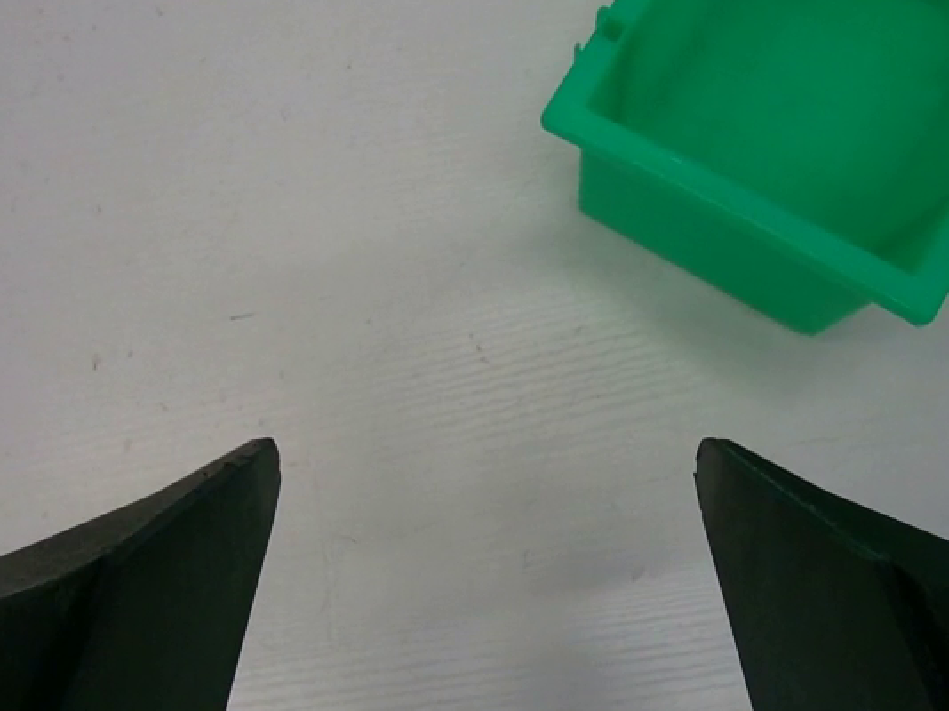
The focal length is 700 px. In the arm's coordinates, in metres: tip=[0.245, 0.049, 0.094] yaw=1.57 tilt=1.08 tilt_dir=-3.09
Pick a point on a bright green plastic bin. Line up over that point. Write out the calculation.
Bright green plastic bin: at (800, 107)
Spot straight below the gripper: (524, 464)
Gap right in the image ≈ 0.108 m
Gap up in the image ≈ 0.134 m
Image right, in the arm's axes = (cos(yaw), sin(yaw)) = (cos(1.57), sin(1.57)) = (0.001, 1.000)
Image up, in the arm's axes = (-sin(yaw), cos(yaw)) = (-1.000, 0.001)
Move = gap right × image right + gap up × image up = 0.108 × (0.001, 1.000) + 0.134 × (-1.000, 0.001) = (-0.134, 0.108) m
New position = tip + move = (0.245, 0.049) + (-0.134, 0.108) = (0.111, 0.157) m
Distance to move = √((-0.134)² + 0.108²) = 0.172 m
Lined up before the move (within 0.02 m)? 0.172 ≥ 0.02, so no
